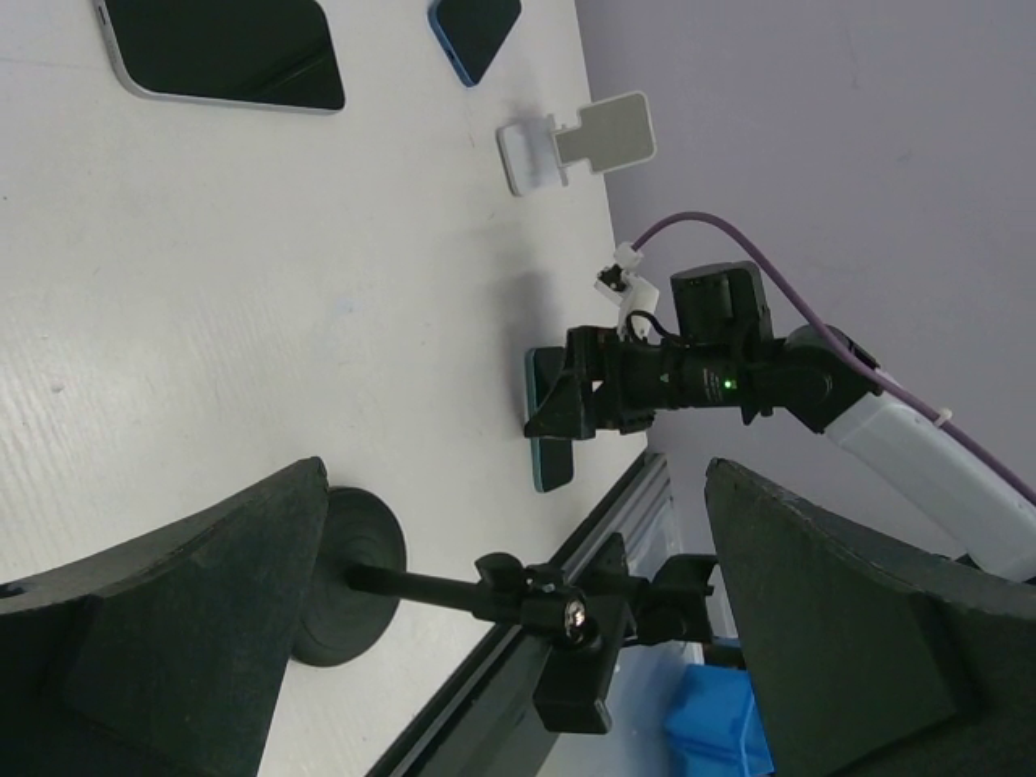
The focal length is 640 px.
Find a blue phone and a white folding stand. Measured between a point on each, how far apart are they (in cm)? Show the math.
Blue phone: pixel (473, 28), depth ~ 55.6 cm
White folding stand: pixel (612, 136), depth ~ 60.8 cm
Offset in the image plane ~ 15.0 cm
Depth offset = 60.8 - 55.6 = 5.2 cm
Total distance = sqrt(offset in the image plane**2 + depth offset**2) = sqrt(15.0**2 + 5.2**2) = 15.9 cm
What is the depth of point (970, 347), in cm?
72.4
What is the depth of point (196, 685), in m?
0.090
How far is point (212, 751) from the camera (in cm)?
9.5
